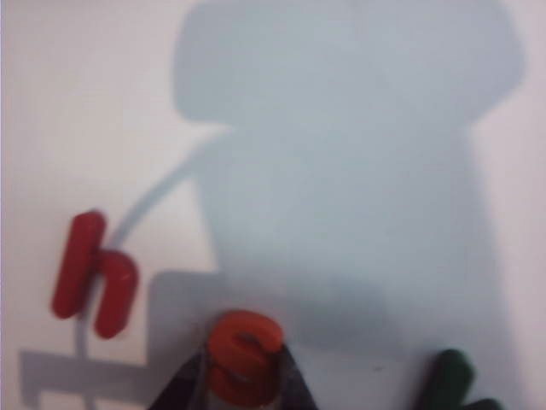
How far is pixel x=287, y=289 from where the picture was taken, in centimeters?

9.5

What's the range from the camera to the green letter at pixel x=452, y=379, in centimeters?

8.9

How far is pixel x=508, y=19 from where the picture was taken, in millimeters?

80

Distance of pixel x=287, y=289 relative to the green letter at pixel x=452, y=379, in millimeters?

42

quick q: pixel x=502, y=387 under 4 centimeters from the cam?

Nope.

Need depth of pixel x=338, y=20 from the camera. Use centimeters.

8.6

